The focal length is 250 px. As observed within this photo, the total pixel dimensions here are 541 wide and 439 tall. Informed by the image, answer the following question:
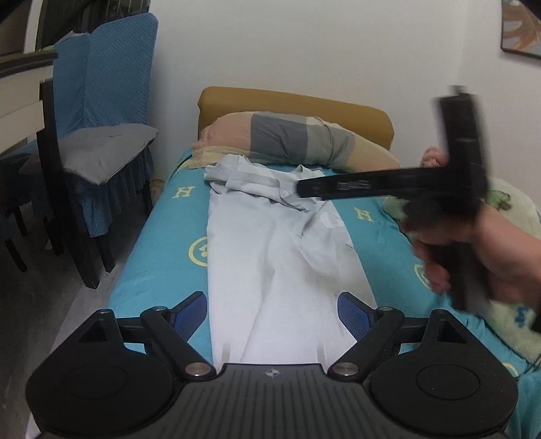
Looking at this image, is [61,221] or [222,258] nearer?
[222,258]

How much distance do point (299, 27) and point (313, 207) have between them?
872 mm

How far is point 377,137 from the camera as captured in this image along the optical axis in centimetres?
96.1

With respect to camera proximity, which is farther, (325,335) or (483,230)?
(325,335)

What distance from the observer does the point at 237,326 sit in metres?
0.27

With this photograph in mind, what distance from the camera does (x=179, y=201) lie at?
0.48 m

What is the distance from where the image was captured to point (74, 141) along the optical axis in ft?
2.05

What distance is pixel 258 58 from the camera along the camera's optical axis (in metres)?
0.86

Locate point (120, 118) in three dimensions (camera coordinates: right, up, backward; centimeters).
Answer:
(-59.4, 45.3, -76.6)

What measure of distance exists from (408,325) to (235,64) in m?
1.11

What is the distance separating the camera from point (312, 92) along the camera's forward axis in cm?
95.2

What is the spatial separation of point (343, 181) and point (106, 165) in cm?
66.6

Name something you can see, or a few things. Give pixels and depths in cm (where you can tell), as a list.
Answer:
- blue-covered chair (101, 135): 68.6 cm
- green blanket (507, 216)
- turquoise sheet (162, 257): 35.5 cm
- pillow (298, 138): 66.2 cm
- pale blue garment (271, 257): 34.9 cm
- tan headboard (294, 101): 89.2 cm

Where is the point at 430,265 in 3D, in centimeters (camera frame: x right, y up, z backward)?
(13.9, -2.6, -19.2)

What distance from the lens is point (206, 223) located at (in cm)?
42.9

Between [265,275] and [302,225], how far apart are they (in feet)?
0.44

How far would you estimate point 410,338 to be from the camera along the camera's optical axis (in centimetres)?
8.7
